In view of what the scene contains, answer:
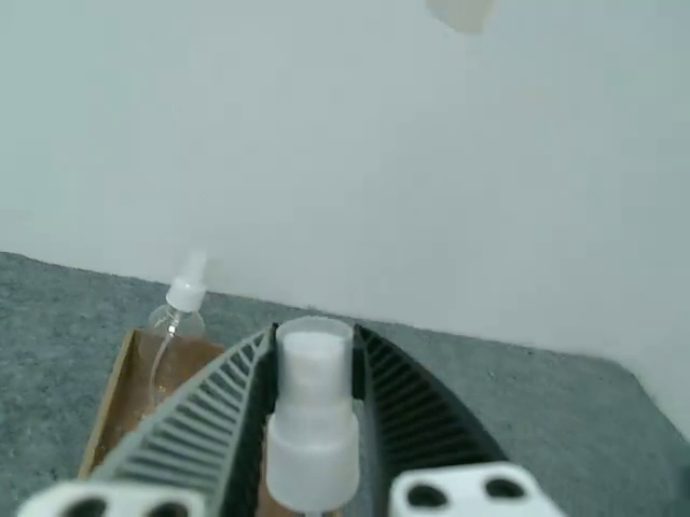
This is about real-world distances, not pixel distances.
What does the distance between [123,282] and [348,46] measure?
0.353 metres

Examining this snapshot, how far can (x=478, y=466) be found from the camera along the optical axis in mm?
79

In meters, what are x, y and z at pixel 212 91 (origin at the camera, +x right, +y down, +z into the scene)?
(-0.130, -0.172, 0.486)

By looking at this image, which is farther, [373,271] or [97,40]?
[373,271]

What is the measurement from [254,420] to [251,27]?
17.78 inches

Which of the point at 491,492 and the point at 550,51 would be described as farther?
the point at 550,51

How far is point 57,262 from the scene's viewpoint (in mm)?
559

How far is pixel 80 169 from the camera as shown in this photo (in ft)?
1.664

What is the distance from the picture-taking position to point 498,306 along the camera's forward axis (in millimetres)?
733

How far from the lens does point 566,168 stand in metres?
0.604

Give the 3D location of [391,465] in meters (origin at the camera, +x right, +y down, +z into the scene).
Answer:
(0.008, 0.034, 0.082)

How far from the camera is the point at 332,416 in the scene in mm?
128

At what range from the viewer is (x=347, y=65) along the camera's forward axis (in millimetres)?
495

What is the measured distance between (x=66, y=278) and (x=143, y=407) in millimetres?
195

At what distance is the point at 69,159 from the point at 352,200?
30.4 centimetres

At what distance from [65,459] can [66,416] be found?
3.9 cm

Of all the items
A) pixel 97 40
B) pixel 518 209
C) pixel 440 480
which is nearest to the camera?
pixel 440 480

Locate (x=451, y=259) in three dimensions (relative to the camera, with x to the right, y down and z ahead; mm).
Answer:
(147, -6, 665)

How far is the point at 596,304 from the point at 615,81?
0.361 m

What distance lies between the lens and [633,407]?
0.734 m

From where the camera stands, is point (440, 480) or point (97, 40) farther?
point (97, 40)

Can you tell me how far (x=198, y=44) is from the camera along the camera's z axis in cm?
46.1

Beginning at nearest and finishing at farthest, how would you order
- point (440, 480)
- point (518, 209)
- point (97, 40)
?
point (440, 480) < point (97, 40) < point (518, 209)
